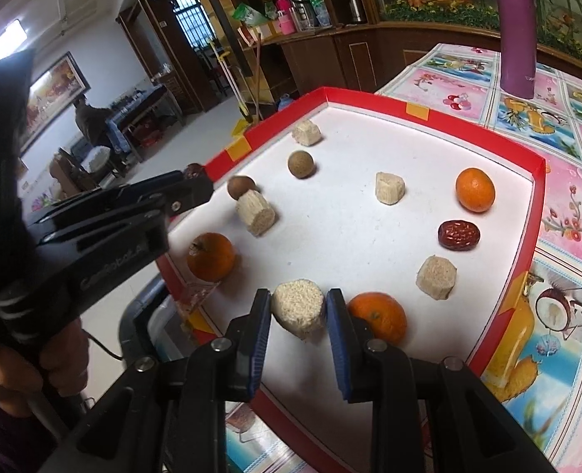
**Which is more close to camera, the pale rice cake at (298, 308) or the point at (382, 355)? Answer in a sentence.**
Of the pale rice cake at (298, 308) and the point at (382, 355), nearest the camera position is the point at (382, 355).

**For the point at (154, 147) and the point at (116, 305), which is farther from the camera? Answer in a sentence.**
Between the point at (154, 147) and the point at (116, 305), the more distant from the lens is the point at (154, 147).

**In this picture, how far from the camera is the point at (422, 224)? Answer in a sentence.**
The point at (422, 224) lies at roughly 6.2 in from the camera.

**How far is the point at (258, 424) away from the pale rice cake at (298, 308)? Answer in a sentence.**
The pale rice cake at (298, 308) lies at a distance from the point at (258, 424) of about 3.1 in.

